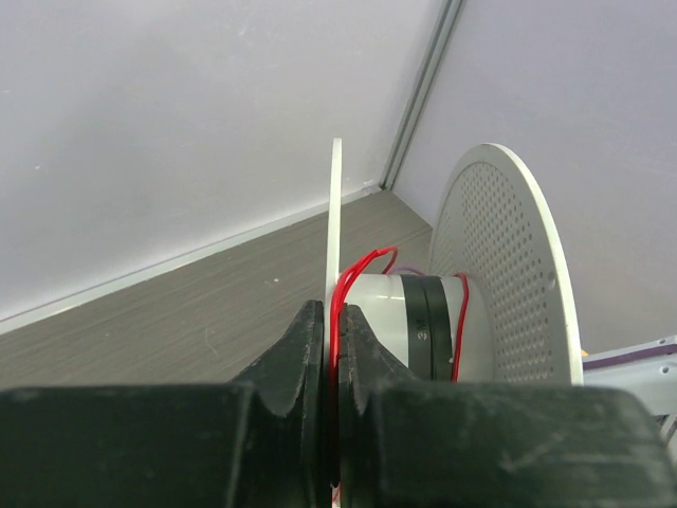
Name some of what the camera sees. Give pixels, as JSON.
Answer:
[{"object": "red cable", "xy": [341, 302]}]

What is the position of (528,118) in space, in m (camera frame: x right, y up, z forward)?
(0.338, 0.242, 0.815)

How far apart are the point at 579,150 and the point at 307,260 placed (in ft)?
1.682

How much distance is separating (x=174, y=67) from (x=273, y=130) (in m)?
0.217

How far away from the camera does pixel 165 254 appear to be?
803mm

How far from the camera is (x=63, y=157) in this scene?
57.4cm

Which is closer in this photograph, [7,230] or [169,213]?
[7,230]

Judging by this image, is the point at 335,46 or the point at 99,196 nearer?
the point at 99,196

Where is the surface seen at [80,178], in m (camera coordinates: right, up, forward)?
(-0.347, 0.102, 0.609)

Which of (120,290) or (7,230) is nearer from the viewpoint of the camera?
(7,230)

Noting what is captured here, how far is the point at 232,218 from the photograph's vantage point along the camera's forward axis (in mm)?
856

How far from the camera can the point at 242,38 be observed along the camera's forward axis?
24.79 inches

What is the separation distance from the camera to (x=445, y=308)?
0.183 meters

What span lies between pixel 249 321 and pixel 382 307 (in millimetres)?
599

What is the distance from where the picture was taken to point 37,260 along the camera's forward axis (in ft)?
2.115

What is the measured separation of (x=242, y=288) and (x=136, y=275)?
177mm

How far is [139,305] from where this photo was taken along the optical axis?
2.387ft

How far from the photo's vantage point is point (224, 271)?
2.675 feet
